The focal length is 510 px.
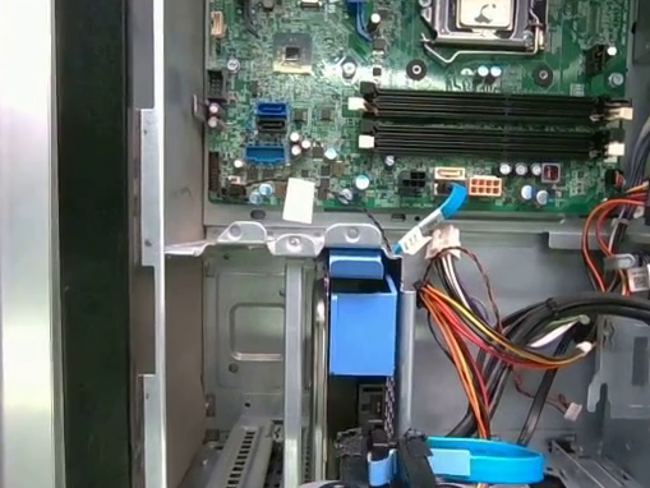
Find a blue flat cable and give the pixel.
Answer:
(483, 460)

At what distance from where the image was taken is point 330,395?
0.164m

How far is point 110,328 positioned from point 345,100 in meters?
0.202

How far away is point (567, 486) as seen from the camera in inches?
10.61

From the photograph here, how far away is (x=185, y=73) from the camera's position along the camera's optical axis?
0.865 ft

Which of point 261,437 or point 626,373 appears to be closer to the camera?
point 626,373

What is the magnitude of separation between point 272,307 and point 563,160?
197mm

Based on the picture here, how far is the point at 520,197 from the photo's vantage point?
294mm

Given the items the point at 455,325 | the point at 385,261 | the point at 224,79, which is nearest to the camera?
the point at 385,261

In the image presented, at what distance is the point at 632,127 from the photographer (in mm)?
306

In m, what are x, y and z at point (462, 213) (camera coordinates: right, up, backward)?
(0.084, 0.018, -0.305)

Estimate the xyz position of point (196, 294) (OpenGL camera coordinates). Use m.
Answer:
(-0.075, -0.029, -0.294)

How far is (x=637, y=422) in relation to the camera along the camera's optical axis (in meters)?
0.275

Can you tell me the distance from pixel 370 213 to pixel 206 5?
152 millimetres

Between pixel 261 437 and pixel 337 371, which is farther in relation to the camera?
pixel 261 437

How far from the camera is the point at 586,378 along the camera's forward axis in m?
0.310

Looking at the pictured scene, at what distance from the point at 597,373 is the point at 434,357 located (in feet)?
0.305

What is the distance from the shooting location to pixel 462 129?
0.292 meters
